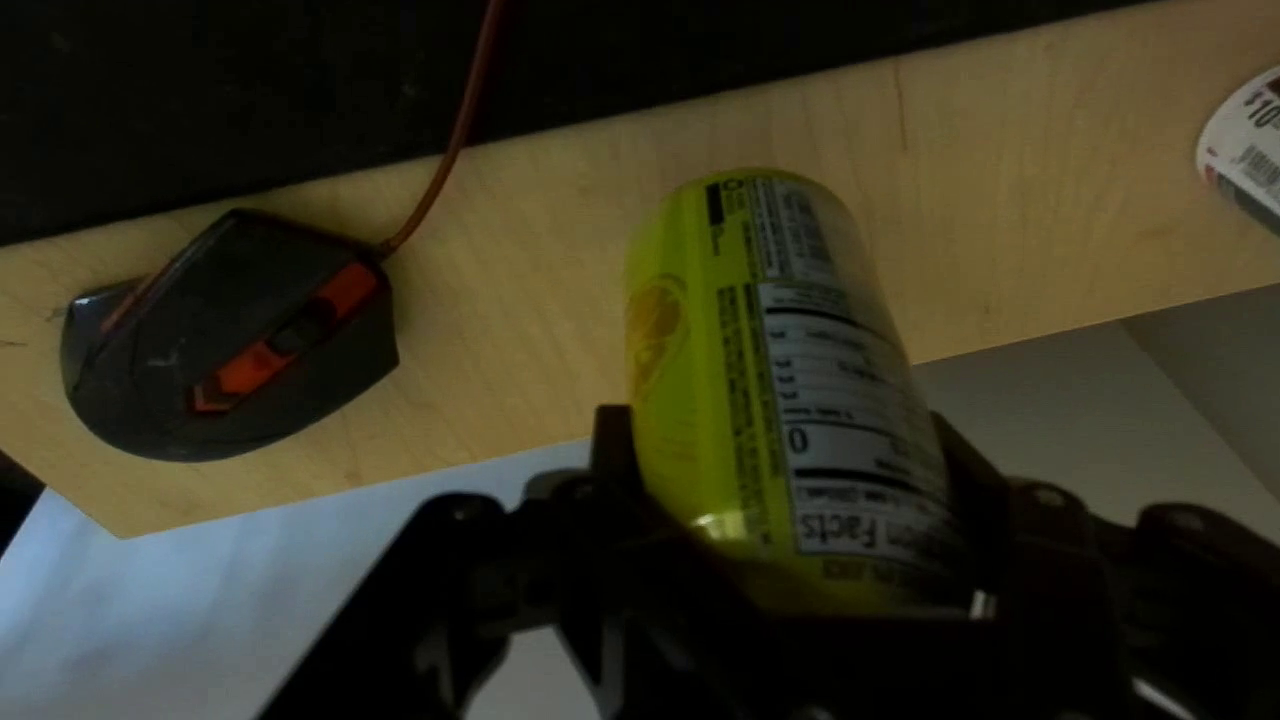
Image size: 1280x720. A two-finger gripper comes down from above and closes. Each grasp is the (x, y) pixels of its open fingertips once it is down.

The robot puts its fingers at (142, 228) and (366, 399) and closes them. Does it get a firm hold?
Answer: Yes

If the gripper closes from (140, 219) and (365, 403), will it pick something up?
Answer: Yes

